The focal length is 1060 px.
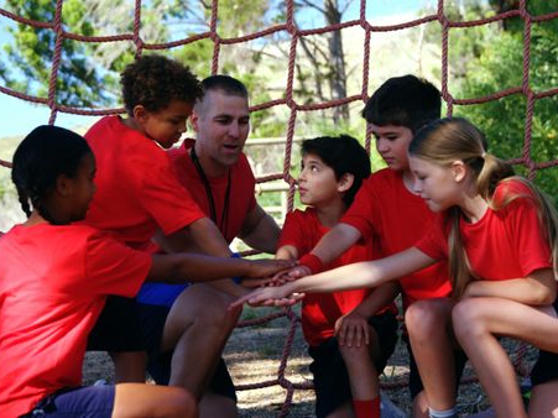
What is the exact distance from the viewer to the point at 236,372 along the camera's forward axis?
4.45 metres

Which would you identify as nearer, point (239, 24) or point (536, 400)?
point (536, 400)

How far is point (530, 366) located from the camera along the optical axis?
404 centimetres

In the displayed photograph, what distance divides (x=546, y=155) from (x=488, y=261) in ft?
22.1

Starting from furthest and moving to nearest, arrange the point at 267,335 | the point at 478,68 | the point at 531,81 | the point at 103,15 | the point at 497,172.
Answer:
the point at 103,15 > the point at 478,68 > the point at 531,81 > the point at 267,335 > the point at 497,172

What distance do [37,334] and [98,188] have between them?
67cm

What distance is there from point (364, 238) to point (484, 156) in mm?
466

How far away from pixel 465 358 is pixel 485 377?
14.3 inches

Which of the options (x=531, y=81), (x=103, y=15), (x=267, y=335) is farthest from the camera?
(x=103, y=15)

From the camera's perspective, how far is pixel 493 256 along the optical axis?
272cm

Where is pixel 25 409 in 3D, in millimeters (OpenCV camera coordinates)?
(-557, 442, 2303)

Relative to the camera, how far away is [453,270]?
9.10 ft

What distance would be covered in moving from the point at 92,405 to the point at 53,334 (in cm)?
18

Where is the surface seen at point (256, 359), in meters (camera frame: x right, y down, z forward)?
(-0.10, 0.67, 4.72)

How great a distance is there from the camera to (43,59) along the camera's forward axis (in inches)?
743

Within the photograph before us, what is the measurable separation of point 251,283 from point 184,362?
282 mm

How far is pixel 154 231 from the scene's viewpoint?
3064 millimetres

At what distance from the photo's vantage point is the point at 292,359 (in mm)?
4637

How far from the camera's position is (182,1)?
19716 mm

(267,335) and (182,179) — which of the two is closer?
(182,179)

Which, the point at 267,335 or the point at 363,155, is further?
the point at 267,335

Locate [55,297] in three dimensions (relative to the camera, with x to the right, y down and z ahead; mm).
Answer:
(-501, 198, 2350)

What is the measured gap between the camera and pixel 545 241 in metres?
2.63
